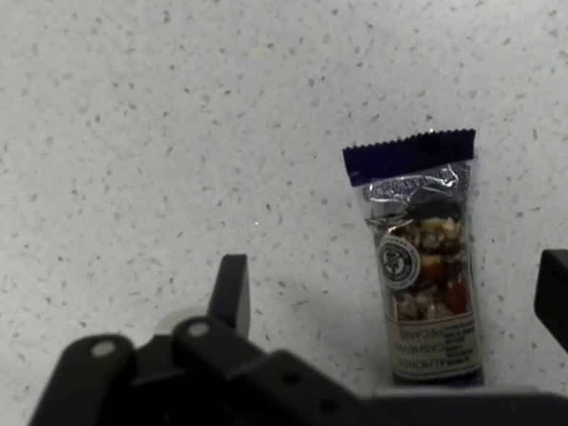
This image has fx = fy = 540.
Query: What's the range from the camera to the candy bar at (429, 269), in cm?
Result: roughly 19.3 centimetres
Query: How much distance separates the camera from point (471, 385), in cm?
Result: roughly 20.5 centimetres
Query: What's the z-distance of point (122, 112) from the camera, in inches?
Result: roughly 8.2 inches
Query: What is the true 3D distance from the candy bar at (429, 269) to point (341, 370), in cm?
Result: roughly 6.2 centimetres
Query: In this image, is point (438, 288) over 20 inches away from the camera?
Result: no
